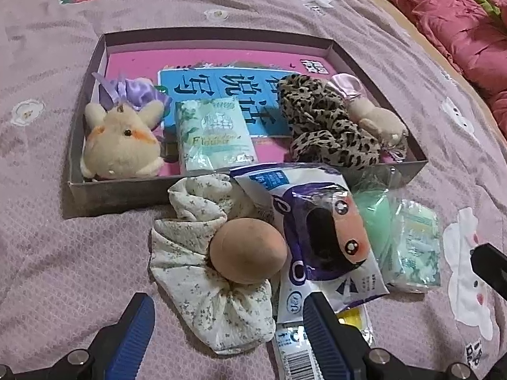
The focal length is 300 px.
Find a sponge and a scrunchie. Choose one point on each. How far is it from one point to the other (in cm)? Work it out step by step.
Sponge: at (246, 249), depth ≈ 15.9 cm
Scrunchie: at (205, 288), depth ≈ 17.3 cm
Gap across the image ≈ 3.4 cm
Depth gap = 17.3 - 15.9 = 1.4 cm
Distance = √(gap across the image² + depth gap²) = √(3.4² + 1.4²) = 3.7 cm
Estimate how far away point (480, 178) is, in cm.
30.8
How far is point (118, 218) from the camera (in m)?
0.19
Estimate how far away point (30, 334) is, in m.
0.14
